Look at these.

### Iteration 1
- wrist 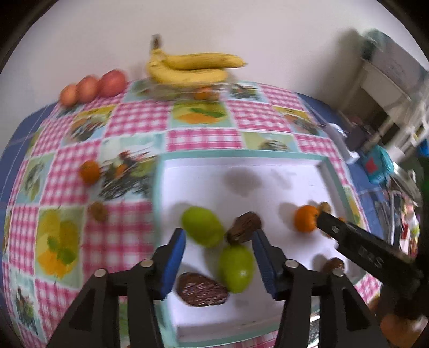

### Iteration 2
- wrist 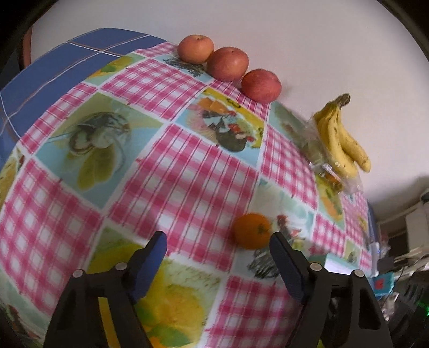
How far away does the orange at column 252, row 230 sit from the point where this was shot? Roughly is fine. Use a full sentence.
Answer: The distance from the camera to the orange at column 252, row 230 is 140mm.
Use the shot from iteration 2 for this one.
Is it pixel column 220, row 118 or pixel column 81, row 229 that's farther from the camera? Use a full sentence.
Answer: Of pixel column 220, row 118 and pixel column 81, row 229, the camera is farther from pixel column 220, row 118.
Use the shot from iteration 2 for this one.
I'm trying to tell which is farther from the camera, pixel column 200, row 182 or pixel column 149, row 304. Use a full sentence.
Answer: Given pixel column 200, row 182 and pixel column 149, row 304, the farther one from the lens is pixel column 200, row 182.
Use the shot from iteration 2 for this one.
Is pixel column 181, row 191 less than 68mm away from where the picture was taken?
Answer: No.
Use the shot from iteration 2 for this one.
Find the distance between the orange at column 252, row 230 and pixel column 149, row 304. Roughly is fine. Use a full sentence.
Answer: The direct distance between the orange at column 252, row 230 and pixel column 149, row 304 works out to 111mm.
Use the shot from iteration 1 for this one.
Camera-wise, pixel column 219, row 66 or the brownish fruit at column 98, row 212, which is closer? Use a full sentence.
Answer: Weighing pixel column 219, row 66 against the brownish fruit at column 98, row 212 for camera distance, the nearer is the brownish fruit at column 98, row 212.
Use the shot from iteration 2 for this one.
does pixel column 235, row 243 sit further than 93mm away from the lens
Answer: Yes.
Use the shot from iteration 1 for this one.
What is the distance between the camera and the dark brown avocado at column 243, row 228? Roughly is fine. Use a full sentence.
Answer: The range from the camera to the dark brown avocado at column 243, row 228 is 163mm.
